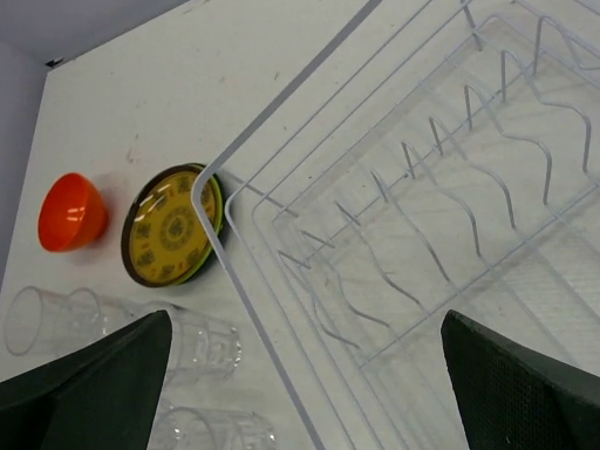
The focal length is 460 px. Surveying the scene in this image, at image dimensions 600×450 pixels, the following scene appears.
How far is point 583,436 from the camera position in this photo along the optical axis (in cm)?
7.1

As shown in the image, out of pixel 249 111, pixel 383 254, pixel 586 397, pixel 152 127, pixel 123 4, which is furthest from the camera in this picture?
pixel 123 4

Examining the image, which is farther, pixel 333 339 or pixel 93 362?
pixel 333 339

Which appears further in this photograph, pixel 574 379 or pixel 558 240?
pixel 558 240

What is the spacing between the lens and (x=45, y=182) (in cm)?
78.7

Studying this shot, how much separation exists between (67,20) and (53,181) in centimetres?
27.8

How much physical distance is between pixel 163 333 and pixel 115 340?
27mm

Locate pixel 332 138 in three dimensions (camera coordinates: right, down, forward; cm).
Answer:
(3.3, -8.8, 47.8)

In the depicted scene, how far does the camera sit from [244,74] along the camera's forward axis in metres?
0.581

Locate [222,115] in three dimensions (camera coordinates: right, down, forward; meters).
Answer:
(-0.097, -0.135, 0.582)

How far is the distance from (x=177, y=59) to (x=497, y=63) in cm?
44.6

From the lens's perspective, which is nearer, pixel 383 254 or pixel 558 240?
pixel 558 240

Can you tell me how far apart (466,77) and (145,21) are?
567mm

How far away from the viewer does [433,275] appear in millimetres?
380

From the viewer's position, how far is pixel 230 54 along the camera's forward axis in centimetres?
60.7

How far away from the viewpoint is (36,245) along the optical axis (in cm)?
74.6

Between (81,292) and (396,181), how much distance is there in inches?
17.17

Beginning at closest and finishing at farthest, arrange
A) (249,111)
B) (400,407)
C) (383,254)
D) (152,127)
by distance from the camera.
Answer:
(400,407) → (383,254) → (249,111) → (152,127)

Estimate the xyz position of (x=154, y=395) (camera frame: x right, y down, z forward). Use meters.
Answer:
(-0.042, 0.049, 0.130)

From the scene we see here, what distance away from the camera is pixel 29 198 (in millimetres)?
801

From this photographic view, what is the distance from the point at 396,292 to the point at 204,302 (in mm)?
225

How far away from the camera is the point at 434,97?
0.427 metres

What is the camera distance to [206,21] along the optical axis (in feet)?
2.149
